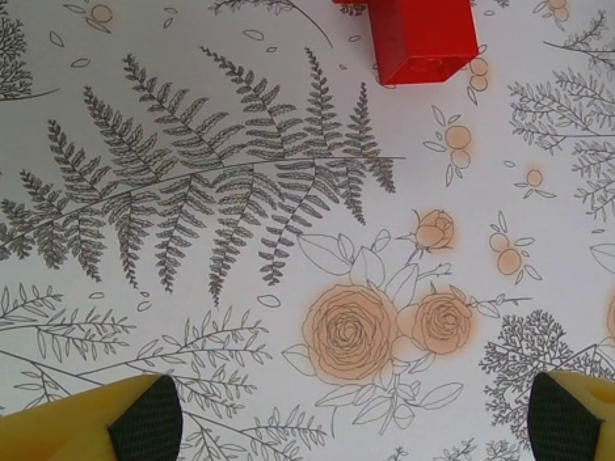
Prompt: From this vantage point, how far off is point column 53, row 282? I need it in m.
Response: 0.190 m.

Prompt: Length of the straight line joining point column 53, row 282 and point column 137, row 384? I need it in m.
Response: 0.119 m.

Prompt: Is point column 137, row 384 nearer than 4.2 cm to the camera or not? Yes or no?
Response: No.

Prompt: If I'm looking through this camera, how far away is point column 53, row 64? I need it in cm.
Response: 19.6 cm.

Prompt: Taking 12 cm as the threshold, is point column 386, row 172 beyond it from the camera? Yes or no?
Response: Yes.

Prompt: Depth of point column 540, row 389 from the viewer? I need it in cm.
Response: 8.7 cm.

